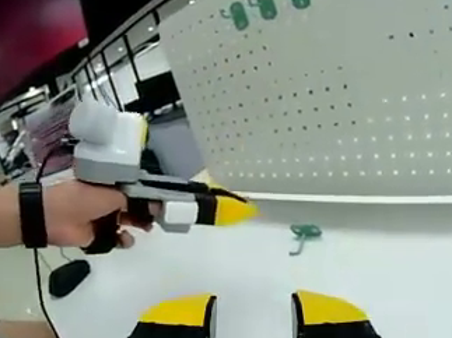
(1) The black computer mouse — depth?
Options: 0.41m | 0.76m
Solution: 0.41m
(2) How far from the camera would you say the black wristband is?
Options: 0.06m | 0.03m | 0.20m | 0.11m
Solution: 0.20m
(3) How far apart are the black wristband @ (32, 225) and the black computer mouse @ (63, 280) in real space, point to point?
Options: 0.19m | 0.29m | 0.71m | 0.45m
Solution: 0.29m
